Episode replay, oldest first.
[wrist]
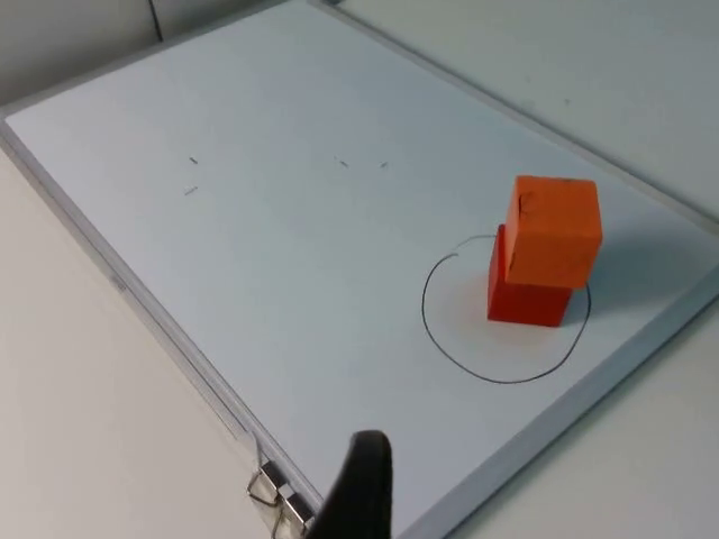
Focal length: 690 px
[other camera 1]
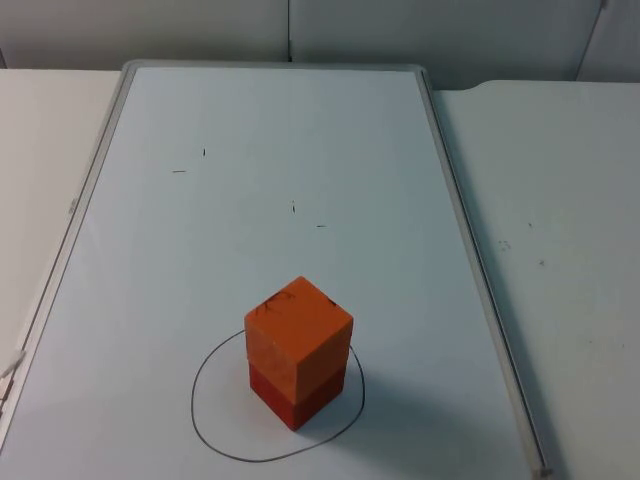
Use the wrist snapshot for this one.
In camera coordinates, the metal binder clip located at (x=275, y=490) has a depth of 417 mm.
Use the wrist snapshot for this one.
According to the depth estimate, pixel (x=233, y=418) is 452 mm from the camera.
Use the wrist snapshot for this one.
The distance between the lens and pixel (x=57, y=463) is 441 mm.
